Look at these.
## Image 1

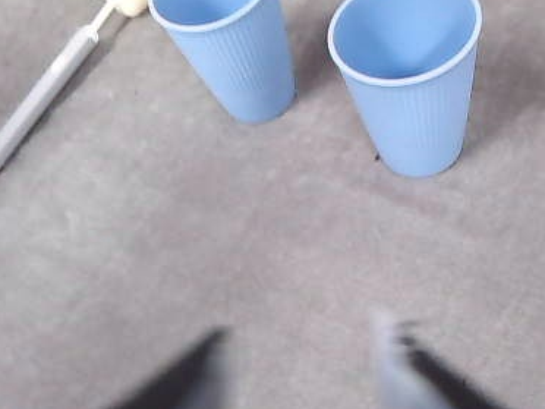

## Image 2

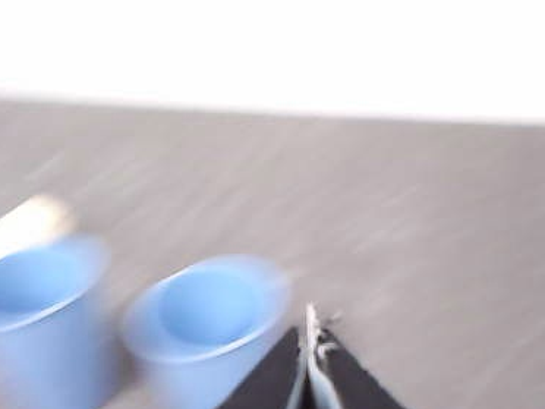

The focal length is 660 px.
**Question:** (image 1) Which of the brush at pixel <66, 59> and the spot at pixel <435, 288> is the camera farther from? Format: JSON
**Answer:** {"estimate": "brush at pixel <66, 59>"}

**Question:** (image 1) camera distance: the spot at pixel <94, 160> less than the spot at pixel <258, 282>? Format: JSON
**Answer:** {"estimate": false}

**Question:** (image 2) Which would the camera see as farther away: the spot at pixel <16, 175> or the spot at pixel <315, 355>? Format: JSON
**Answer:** {"estimate": "spot at pixel <16, 175>"}

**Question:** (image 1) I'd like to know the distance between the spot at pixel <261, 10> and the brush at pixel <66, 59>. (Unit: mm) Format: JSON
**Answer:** {"estimate_mm": 223}

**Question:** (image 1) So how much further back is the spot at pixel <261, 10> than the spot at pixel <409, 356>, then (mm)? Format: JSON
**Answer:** {"estimate_mm": 290}

